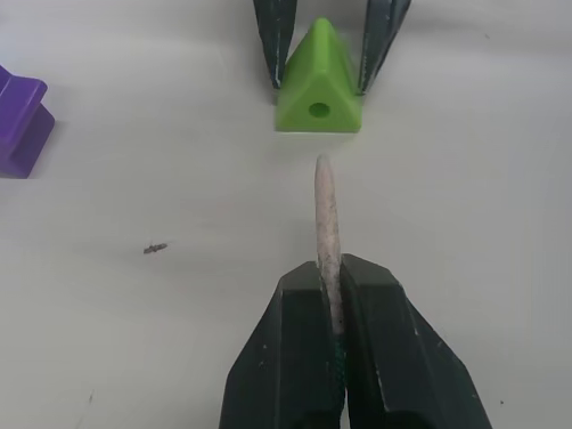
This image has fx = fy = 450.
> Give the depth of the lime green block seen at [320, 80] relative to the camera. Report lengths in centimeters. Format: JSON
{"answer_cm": 14.7}
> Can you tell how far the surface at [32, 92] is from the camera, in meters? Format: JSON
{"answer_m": 0.150}
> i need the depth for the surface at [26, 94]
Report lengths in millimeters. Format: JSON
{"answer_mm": 149}
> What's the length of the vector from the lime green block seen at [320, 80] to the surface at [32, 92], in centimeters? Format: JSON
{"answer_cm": 9.5}
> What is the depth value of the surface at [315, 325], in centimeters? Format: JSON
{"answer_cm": 7.0}
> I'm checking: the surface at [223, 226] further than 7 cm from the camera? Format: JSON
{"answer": true}
